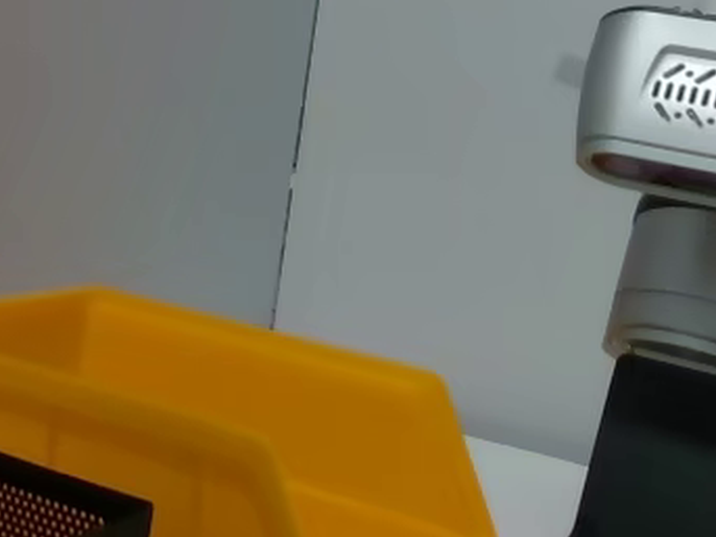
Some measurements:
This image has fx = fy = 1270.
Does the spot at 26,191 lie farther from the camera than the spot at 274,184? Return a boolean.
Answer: false
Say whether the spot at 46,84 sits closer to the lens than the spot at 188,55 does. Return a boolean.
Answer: true
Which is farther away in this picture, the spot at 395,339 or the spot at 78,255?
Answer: the spot at 395,339
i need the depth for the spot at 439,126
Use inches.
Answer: 36.1 inches
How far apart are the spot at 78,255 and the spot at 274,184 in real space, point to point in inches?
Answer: 9.5 inches
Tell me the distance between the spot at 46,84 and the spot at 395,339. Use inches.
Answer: 14.6 inches
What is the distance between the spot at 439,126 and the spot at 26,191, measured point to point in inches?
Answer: 13.7 inches
